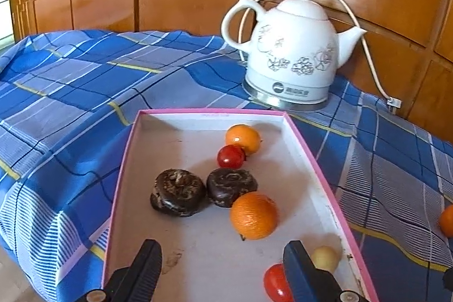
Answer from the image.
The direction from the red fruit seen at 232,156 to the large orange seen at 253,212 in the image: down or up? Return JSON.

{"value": "down"}

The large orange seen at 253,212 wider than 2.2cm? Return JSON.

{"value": true}

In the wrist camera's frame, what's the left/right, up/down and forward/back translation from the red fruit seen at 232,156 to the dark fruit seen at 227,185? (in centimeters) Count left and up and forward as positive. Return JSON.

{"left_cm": 0.6, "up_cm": -2.8, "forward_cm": -3.7}

